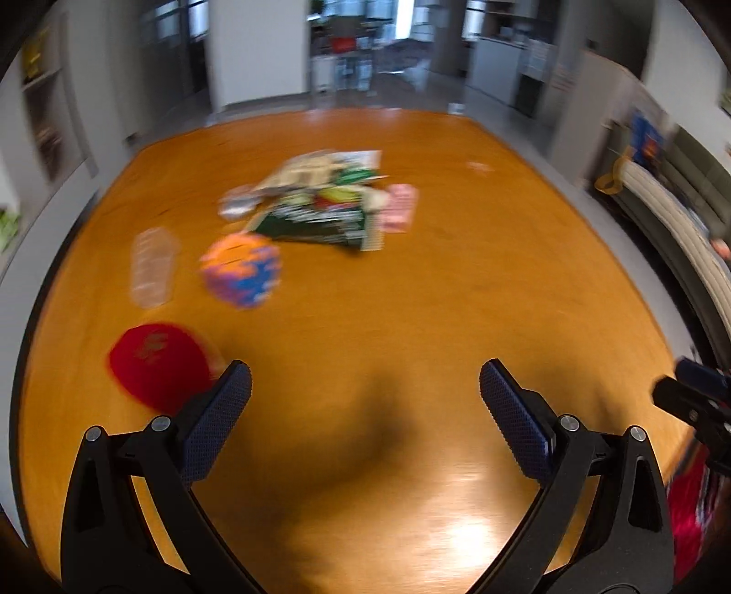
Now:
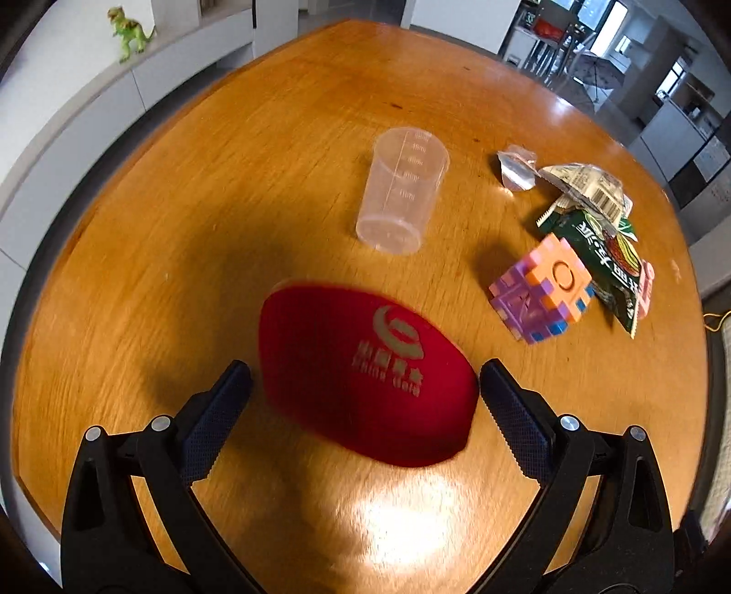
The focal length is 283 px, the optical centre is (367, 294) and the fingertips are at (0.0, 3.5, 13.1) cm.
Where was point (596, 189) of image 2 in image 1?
[295, 173]
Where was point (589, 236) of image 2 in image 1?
[284, 212]
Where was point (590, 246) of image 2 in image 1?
[280, 219]
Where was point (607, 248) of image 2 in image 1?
[314, 207]
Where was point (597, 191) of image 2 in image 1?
[297, 174]
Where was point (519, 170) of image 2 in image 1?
[238, 203]
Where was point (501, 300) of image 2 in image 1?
[221, 294]
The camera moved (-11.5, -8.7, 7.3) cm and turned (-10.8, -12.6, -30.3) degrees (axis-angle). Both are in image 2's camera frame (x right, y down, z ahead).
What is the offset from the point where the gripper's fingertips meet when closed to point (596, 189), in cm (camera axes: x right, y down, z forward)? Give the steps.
Match in image 1: (295, 173)
Lens distortion: too large to triangulate
Depth ≈ 15.0 cm
Right of the camera ≈ 17.5 cm
Down from the camera ≈ -8.0 cm
Offset = (right, down, depth) - fingertips = (17.5, -8.0, 15.0) - (0.0, 3.5, 13.1) = (17.5, -11.5, 1.9) cm
Between the fingers? no
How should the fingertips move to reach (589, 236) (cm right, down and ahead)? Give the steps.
Match in image 1: (284, 212)
Lens distortion: too large to triangulate
Depth ≈ 14.5 cm
Right of the camera ≈ 15.1 cm
Down from the camera ≈ -3.9 cm
Offset = (right, down, depth) - fingertips = (15.1, -3.9, 14.5) - (0.0, 3.5, 13.1) = (15.1, -7.4, 1.4) cm
Between the fingers? no
